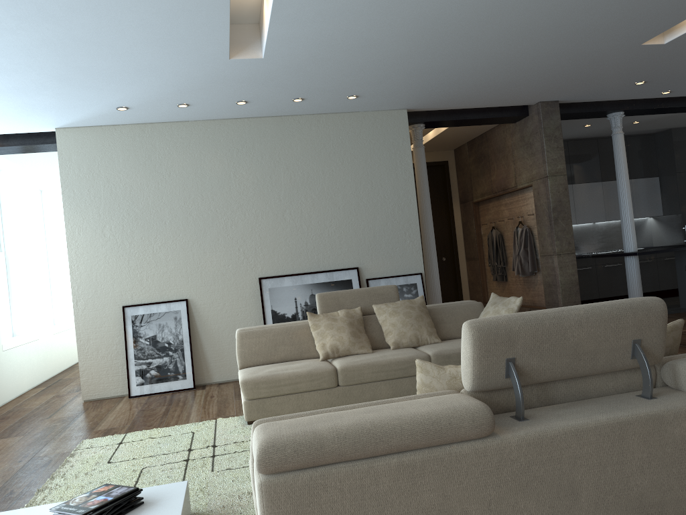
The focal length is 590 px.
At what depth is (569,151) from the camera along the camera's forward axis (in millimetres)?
10648

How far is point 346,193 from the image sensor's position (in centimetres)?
709

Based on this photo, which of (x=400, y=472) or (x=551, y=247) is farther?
(x=551, y=247)

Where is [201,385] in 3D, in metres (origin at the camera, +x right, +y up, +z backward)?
(-1.58, -1.44, -6.67)

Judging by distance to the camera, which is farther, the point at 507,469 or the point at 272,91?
the point at 272,91

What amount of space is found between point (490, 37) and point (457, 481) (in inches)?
168

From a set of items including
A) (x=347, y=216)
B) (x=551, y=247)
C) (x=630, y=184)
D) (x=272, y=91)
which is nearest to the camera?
(x=272, y=91)

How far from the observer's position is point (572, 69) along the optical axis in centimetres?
633

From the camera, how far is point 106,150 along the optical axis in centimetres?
658

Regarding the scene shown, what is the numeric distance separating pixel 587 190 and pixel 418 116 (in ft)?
15.3

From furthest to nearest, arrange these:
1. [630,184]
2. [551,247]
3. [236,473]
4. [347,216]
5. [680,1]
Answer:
[630,184], [551,247], [347,216], [680,1], [236,473]

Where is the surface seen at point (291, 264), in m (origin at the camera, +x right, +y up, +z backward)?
(-0.60, -0.08, -6.93)

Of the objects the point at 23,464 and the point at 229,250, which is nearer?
the point at 23,464

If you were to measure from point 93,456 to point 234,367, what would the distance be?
8.63 feet

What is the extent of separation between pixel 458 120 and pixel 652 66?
7.44 ft

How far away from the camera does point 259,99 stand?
6229mm

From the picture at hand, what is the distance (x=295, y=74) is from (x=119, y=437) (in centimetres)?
350

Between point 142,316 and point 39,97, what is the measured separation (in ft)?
8.06

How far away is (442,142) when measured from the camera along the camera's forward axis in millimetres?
9696

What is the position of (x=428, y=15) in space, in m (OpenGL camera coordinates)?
(0.65, 1.84, -4.52)

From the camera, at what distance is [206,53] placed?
4.80m

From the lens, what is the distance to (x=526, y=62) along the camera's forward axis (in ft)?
19.4

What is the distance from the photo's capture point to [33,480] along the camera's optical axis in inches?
152
